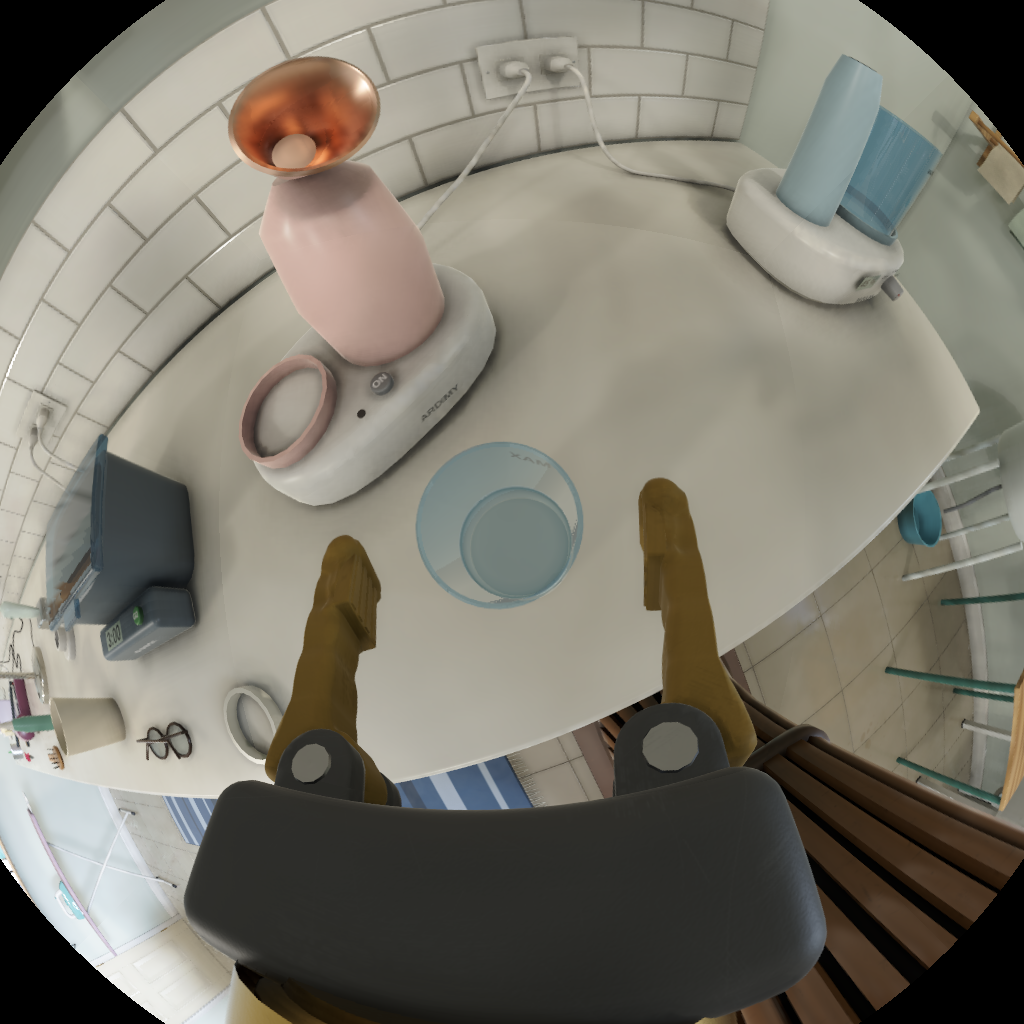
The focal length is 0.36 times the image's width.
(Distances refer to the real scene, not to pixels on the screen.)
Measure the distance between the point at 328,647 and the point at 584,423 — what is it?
193mm

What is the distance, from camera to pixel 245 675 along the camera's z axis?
0.22m

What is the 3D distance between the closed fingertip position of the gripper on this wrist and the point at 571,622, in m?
0.10

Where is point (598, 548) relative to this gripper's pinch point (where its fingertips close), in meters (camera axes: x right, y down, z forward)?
(0.055, 0.011, 0.076)

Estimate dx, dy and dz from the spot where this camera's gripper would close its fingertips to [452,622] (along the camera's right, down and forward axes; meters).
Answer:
(-0.031, 0.055, 0.077)

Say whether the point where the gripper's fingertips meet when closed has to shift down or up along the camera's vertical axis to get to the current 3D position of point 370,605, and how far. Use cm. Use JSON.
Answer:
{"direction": "down", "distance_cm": 2.2}

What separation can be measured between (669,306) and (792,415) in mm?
124

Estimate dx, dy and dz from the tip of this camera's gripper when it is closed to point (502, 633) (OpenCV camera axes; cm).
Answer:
(-0.1, 6.0, 7.3)

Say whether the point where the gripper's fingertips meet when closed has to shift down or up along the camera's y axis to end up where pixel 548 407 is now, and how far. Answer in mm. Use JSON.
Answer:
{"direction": "up", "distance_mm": 78}

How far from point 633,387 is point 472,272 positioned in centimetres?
17.0

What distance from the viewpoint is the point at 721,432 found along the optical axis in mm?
215

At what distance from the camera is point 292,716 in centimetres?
6.5

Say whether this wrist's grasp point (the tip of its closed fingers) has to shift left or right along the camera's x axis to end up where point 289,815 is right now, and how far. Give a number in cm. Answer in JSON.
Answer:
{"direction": "left", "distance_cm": 2.7}

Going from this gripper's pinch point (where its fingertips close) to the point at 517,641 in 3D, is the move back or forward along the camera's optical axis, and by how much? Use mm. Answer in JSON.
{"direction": "forward", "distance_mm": 71}

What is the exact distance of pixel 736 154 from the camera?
28.9 cm

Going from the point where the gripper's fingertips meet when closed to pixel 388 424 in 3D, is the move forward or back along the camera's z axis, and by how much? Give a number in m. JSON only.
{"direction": "forward", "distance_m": 0.062}

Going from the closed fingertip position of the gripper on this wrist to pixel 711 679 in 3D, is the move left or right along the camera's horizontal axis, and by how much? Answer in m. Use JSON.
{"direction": "right", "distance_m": 0.041}

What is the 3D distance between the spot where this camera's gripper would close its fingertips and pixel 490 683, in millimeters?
113

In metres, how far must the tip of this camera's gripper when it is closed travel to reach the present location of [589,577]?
0.09

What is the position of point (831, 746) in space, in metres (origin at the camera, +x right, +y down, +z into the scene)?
(0.374, 0.274, 0.258)
